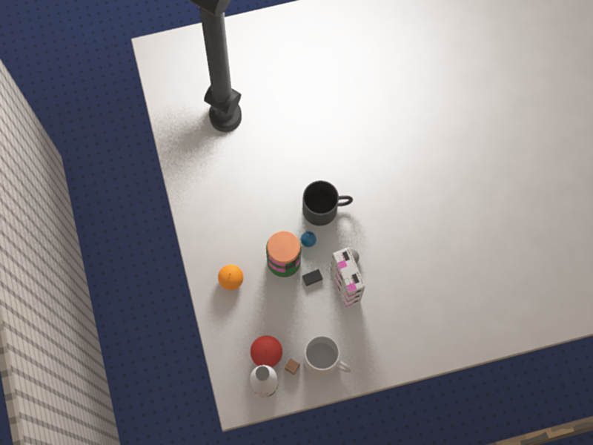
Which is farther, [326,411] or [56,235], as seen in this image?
[326,411]

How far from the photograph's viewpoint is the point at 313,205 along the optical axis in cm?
250.7

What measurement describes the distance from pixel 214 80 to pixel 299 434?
1.209 m

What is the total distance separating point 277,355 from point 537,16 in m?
1.130

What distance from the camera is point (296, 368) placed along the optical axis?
2370 mm

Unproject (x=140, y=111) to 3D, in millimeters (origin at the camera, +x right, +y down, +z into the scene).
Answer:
(-511, -363, 3314)

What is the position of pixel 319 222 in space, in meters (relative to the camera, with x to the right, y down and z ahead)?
(0.055, 0.001, 2.470)

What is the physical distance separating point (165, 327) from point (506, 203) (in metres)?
1.162

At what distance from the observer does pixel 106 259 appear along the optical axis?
10.411 ft

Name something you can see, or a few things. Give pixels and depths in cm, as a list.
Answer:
- block (312, 277): 244.3 cm
- box (347, 277): 228.2 cm

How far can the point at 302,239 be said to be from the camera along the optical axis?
2.453m

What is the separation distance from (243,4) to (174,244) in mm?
864

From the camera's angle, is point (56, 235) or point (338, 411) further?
point (338, 411)

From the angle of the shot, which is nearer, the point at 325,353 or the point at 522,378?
the point at 325,353

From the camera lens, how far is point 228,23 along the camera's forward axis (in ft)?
8.696

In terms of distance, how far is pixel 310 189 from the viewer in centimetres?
246.2

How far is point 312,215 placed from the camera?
7.959ft

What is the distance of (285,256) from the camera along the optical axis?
2329 mm
